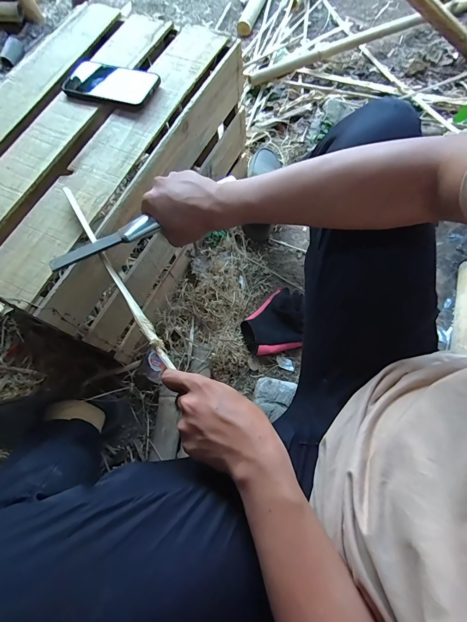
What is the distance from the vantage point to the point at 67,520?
0.249m

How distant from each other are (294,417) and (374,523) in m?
0.149

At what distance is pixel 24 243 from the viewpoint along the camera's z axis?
43.2 centimetres

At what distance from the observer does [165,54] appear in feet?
1.824

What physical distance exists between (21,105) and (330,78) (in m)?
0.933

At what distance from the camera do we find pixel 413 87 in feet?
3.117

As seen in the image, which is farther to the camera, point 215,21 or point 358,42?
point 215,21

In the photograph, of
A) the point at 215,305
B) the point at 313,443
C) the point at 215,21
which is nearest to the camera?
the point at 313,443

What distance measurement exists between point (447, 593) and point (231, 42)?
764 millimetres

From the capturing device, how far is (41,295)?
1.352ft

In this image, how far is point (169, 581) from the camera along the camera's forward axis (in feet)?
0.844

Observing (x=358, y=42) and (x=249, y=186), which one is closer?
(x=249, y=186)

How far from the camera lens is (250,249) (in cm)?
80.6

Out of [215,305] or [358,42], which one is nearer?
[215,305]

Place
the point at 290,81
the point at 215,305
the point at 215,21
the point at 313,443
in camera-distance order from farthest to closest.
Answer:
the point at 215,21
the point at 290,81
the point at 215,305
the point at 313,443

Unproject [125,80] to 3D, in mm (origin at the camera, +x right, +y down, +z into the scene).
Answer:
(-180, -385, 515)

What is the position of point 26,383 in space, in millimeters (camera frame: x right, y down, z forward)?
(-487, 170, 727)

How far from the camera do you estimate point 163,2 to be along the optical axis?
1.319m

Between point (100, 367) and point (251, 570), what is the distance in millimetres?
553

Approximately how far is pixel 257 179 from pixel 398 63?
3.445 ft

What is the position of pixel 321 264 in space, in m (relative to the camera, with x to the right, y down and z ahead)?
(0.117, -0.063, 0.414)

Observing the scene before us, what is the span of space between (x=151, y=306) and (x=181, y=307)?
0.067m

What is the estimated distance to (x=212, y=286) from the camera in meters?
0.712
